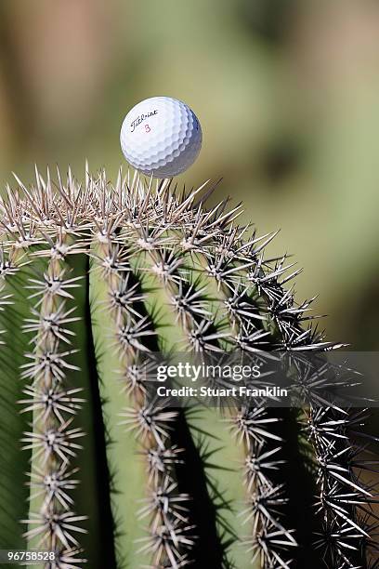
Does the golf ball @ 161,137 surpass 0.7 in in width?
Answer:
yes
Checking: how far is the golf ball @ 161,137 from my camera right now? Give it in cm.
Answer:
approximately 56.2 cm
